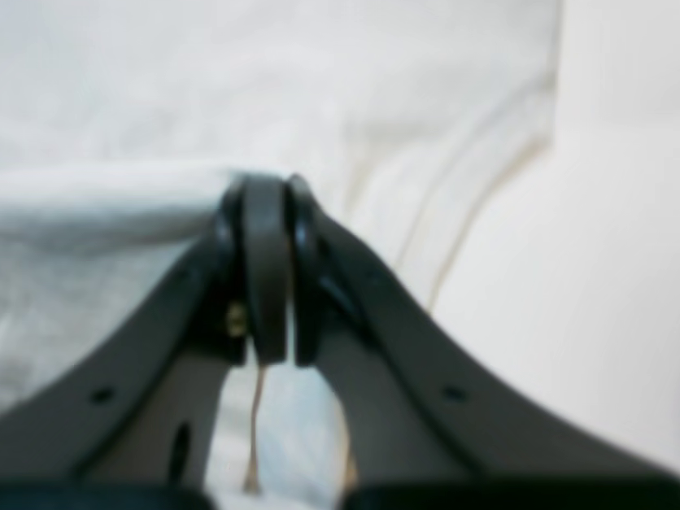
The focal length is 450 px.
The camera is separated from the spot at pixel (514,197) by 20.3 cm.
The depth gap between the spot at pixel (492,405) and the farther spot at pixel (334,19) is 13.2 cm.
Along the camera's viewing axis, the spot at pixel (201,123) is 19.3 cm out.
